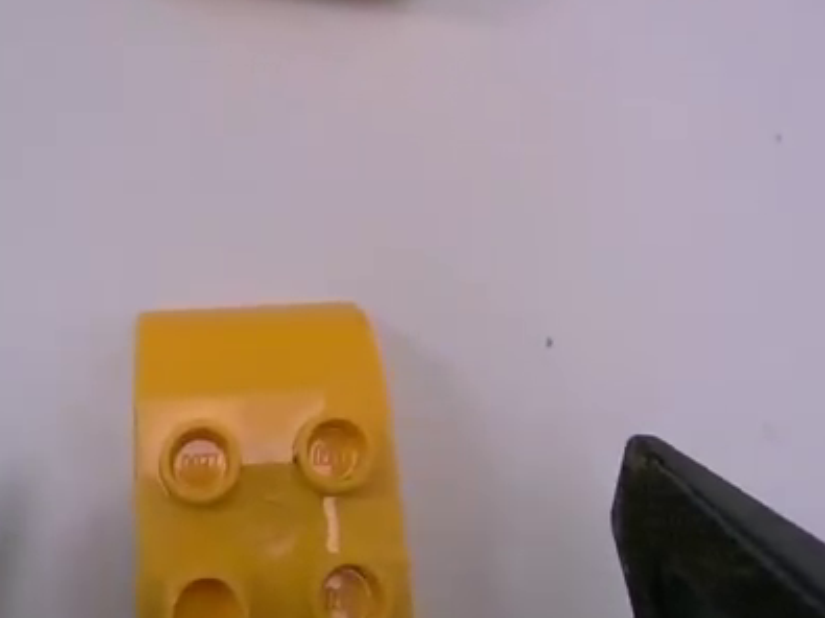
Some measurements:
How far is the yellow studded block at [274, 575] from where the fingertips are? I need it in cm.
Roughly 1.0cm
